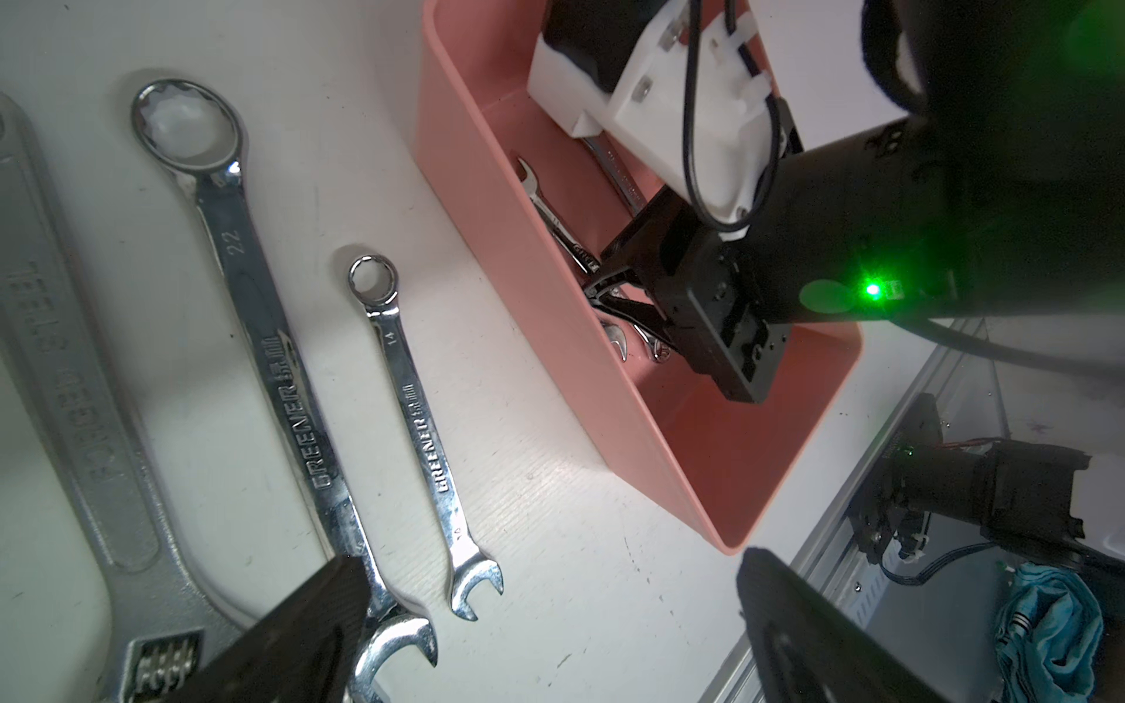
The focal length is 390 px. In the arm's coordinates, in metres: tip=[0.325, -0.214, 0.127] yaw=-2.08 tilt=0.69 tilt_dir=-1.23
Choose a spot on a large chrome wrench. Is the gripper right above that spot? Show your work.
Large chrome wrench: at (396, 625)
Where the gripper would land: (448, 462)
Gap right in the image ≈ -0.024 m
Gap up in the image ≈ -0.068 m
Image right, in the arm's axes = (cos(yaw), sin(yaw)) = (cos(-2.08), sin(-2.08)) = (-0.487, -0.873)
Image up, in the arm's axes = (-sin(yaw), cos(yaw)) = (0.873, -0.487)
Move = gap right · image right + gap up · image up = -0.024 · (-0.487, -0.873) + (-0.068) · (0.873, -0.487) = (-0.048, 0.054) m
Goal = tip + move = (0.325, -0.214) + (-0.048, 0.054) = (0.277, -0.160) m
Distance to move = √((-0.048)² + 0.054²) = 0.072 m
Lined up (within 0.02 m)? 0.072 ≥ 0.02, so no
